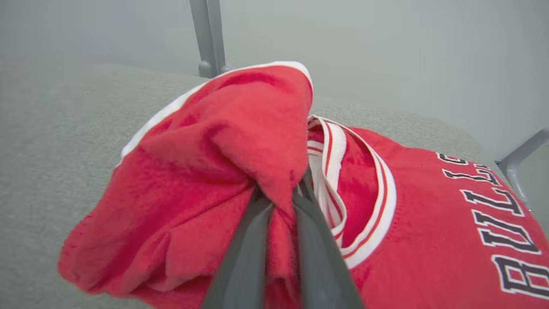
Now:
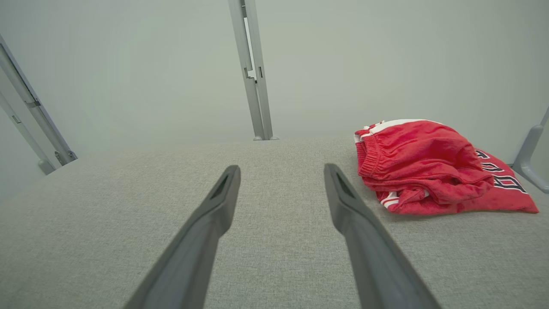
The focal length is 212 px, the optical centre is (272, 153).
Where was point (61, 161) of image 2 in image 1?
out of view
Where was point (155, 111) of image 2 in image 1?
out of view
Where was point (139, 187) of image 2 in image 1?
out of view
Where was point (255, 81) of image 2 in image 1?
out of view
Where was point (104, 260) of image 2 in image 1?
out of view
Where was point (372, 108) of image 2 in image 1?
[366, 55]
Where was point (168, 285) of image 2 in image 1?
on the gripper
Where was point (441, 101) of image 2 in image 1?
[459, 68]
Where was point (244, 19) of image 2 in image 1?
out of view
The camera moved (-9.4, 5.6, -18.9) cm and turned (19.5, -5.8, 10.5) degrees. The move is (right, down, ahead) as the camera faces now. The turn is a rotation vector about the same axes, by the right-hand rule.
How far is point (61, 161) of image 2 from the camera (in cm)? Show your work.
Match in image 1: out of view, so can't triangulate
Estimated depth ≈ 105.1 cm
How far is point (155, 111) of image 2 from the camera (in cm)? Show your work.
Match in image 1: out of view, so can't triangulate
Estimated depth ≈ 86.9 cm
